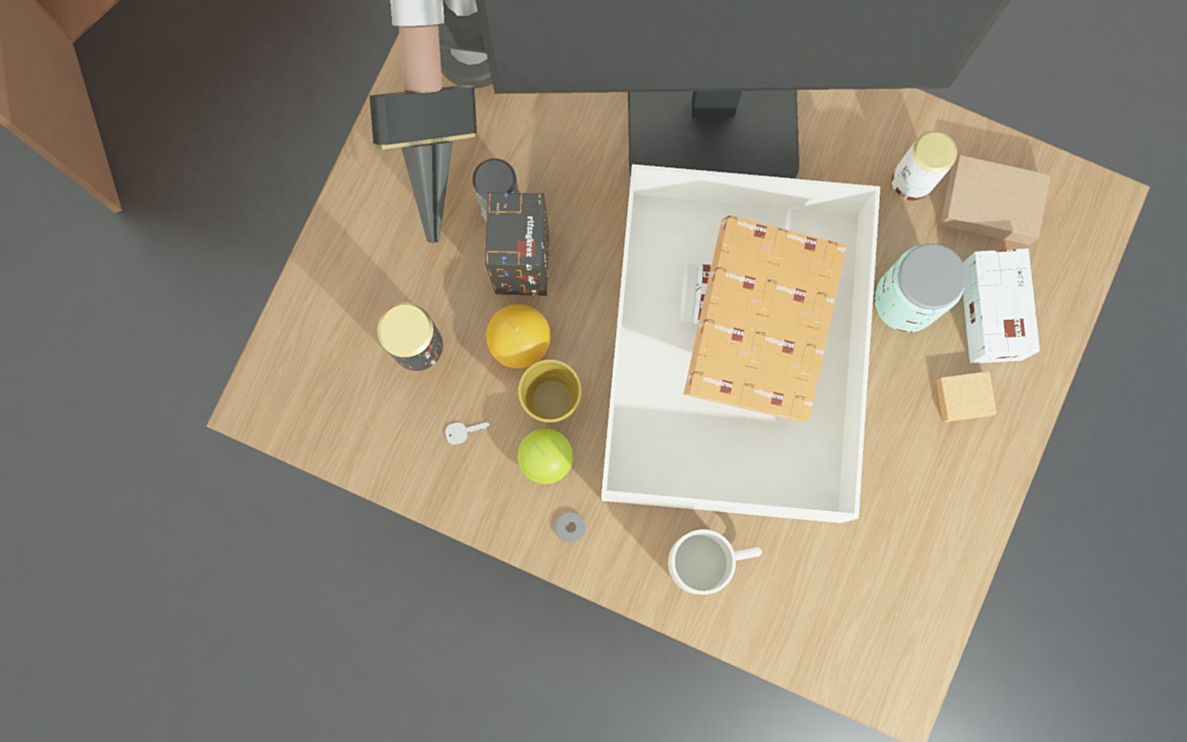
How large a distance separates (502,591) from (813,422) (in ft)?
3.30

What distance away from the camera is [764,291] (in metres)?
1.71

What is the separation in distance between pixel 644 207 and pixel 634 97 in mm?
145

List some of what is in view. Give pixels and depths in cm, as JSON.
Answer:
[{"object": "key", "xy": [461, 432], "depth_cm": 180.0}]

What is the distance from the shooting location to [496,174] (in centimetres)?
171.5

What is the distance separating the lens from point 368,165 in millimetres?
1856

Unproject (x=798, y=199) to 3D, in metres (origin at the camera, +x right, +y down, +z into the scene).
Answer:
(0.258, -0.215, 1.798)

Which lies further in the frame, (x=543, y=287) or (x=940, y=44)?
(x=543, y=287)

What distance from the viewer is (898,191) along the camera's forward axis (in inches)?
72.27

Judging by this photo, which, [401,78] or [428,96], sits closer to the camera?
[428,96]

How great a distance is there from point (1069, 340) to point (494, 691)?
1276mm

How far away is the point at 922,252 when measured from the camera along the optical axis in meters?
1.69

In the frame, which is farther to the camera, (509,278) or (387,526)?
(387,526)

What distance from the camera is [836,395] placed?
1806 mm

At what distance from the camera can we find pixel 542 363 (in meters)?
1.74

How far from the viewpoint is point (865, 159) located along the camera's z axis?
1.86 m

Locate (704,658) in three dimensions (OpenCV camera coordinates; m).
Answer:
(0.203, 0.525, 2.616)

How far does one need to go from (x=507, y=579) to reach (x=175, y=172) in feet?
3.32
